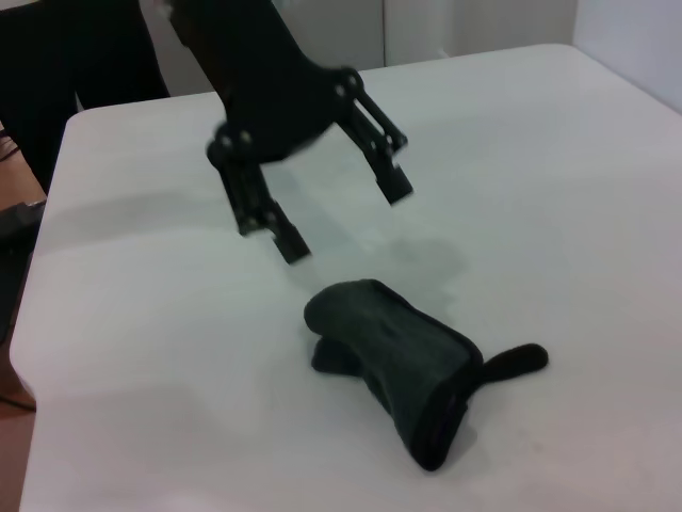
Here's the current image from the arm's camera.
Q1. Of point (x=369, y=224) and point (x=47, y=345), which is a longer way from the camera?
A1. point (x=369, y=224)

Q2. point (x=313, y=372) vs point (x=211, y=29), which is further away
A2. point (x=313, y=372)

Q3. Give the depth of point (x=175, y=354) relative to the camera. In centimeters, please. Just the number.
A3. 40

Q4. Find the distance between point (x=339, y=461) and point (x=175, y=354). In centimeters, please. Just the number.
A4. 13

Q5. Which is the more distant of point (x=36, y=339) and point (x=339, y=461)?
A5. point (x=36, y=339)

